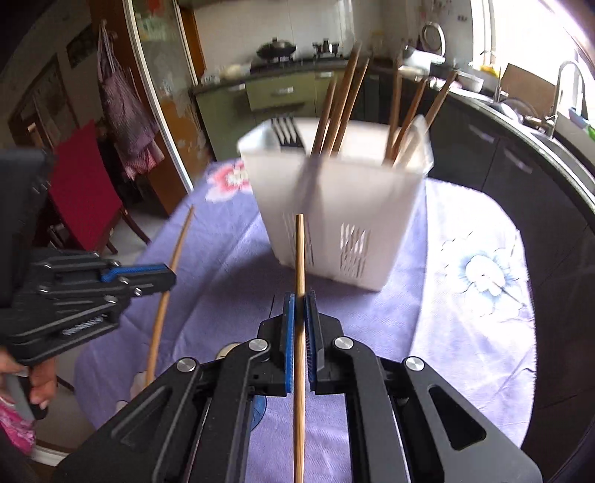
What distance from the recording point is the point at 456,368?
168 millimetres

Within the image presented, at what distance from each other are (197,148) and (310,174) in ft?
5.409

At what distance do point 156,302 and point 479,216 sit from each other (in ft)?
1.709

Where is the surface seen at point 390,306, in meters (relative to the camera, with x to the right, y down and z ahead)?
(0.104, 0.067, 0.230)

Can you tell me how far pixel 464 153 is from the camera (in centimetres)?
66.6

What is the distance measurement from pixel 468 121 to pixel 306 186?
2.824ft

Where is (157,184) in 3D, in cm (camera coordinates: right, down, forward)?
(-94.7, -41.5, 132.7)

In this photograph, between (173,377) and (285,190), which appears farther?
(285,190)

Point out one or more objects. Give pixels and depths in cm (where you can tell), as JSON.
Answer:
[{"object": "purple floral tablecloth", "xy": [464, 334], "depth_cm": 18.8}, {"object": "red chair", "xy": [86, 189]}, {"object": "black fork", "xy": [287, 131], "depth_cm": 19.8}, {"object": "white plastic utensil caddy", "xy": [342, 207], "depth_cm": 16.8}]

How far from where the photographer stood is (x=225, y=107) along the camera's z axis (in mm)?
1466

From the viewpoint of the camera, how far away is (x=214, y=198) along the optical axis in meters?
0.410

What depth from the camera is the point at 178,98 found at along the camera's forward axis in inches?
46.09

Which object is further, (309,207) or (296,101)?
(296,101)

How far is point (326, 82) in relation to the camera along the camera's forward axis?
1376 millimetres

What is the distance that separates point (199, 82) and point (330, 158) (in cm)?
205.1

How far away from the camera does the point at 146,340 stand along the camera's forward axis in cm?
23.3

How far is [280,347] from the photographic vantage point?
0.083m

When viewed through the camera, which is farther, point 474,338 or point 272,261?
point 272,261
